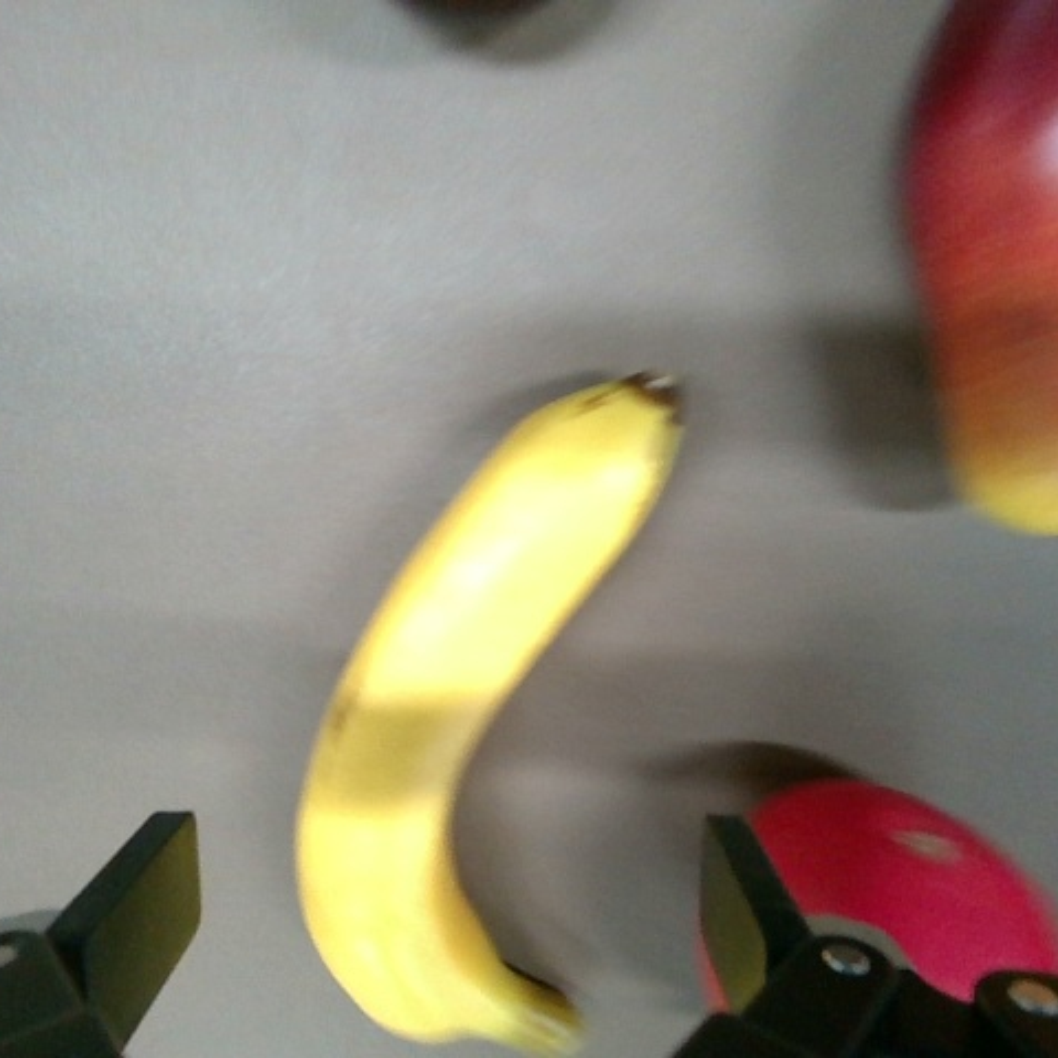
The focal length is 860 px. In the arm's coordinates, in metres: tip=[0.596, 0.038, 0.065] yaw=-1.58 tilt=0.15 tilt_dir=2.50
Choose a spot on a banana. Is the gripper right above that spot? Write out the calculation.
Banana: at (452, 728)
Going straight down, the gripper lands at: (475, 759)
Error right in the picture ≈ -0.004 m
Error up in the picture ≈ 0.011 m
Picture right, in the arm's axes = (cos(yaw), sin(yaw)) = (cos(-1.58), sin(-1.58)) = (-0.009, -1.000)
Picture up, in the arm's axes = (-sin(yaw), cos(yaw)) = (1.000, -0.009)
Move = error right · picture right + error up · picture up = -0.004 · (-0.009, -1.000) + 0.011 · (1.000, -0.009) = (0.011, 0.004) m
Goal = tip + move = (0.596, 0.038) + (0.011, 0.004) = (0.607, 0.042) m
Length of the move = √(0.011² + 0.004²) = 0.012 m
Lined up (within 0.02 m)? 0.012 < 0.02, so yes
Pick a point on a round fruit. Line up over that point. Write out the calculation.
Round fruit: at (893, 882)
Going straight down, the gripper lands at: (475, 759)
Error right in the picture ≈ 0.091 m
Error up in the picture ≈ -0.014 m
Picture right, in the arm's axes = (cos(yaw), sin(yaw)) = (cos(-1.58), sin(-1.58)) = (-0.009, -1.000)
Picture up, in the arm's axes = (-sin(yaw), cos(yaw)) = (1.000, -0.009)
Move = error right · picture right + error up · picture up = 0.091 · (-0.009, -1.000) + (-0.014) · (1.000, -0.009) = (-0.015, -0.091) m
Goal = tip + move = (0.596, 0.038) + (-0.015, -0.091) = (0.581, -0.053) m
Length of the move = √((-0.015)² + (-0.091)²) = 0.092 m
Already lined up (within 0.02 m)? 0.092 ≥ 0.02, so no
